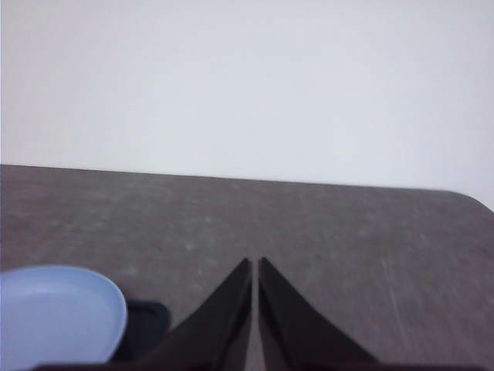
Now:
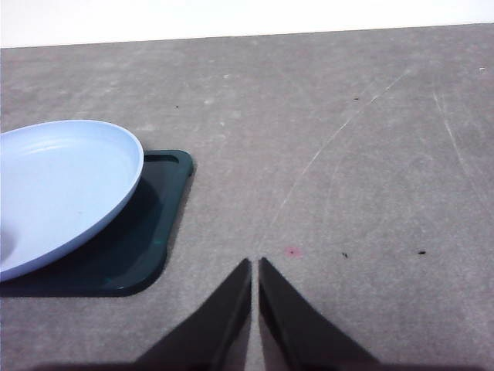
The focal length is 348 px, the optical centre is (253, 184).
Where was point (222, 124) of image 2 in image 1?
[199, 273]
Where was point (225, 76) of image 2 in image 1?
[207, 220]
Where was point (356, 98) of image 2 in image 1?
[317, 256]
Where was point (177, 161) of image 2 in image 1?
[154, 316]
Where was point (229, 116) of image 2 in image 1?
[206, 264]
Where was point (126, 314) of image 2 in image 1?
out of view
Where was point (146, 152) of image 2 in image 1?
[128, 303]
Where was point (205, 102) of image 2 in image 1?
[186, 247]
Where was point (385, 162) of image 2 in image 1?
hidden
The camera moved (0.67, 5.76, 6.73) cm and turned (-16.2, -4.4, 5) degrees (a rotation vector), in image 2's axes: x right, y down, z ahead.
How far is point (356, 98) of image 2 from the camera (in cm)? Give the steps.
Same point in image 1: (317, 256)
Lens distortion: small
Corrected for the turn = (317, 256) rotated by (16.2, 4.4, -5) degrees = (346, 150)
Shift in y = 150 − 98 = 52 px
Pixels from centre = 150 − 184 = -34 px
Depth = (focal length × move down − pixels from centre × move ahead) ÷ shift = (348 × 5.76 − (-34) × 6.73) ÷ 52 = (2004.48 − (-228.82)) ÷ 52 = 2233.3 ÷ 52 = 42.9 cm
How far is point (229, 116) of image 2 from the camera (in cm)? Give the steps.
Same point in image 1: (206, 264)
Lens distortion: small
Corrected for the turn = (206, 264) rotated by (16.2, 4.4, -5) degrees = (237, 167)
Shift in y = 167 − 116 = 51 px
Pixels from centre = 167 − 184 = -17 px
Depth = (focal length × move down − pixels from centre × move ahead) ÷ shift = (348 × 5.76 − (-17) × 6.73) ÷ 51 = (2004.48 − (-114.41)) ÷ 51 = 2118.89 ÷ 51 = 41.5 cm
